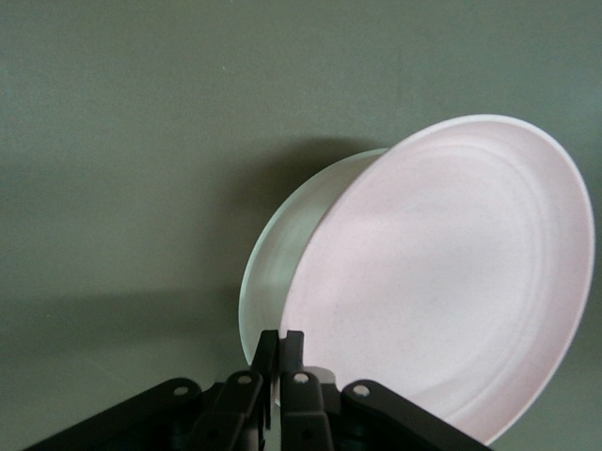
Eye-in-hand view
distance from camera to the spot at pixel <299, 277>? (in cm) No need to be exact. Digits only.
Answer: 17
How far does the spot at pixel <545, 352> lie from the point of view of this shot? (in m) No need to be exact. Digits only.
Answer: 0.22
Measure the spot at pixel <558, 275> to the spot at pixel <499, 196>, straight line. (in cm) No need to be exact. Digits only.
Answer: 7
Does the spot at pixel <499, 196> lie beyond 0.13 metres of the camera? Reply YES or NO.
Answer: YES.
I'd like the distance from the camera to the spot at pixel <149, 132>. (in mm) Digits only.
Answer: 200
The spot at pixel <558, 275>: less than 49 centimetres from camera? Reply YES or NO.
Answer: YES.
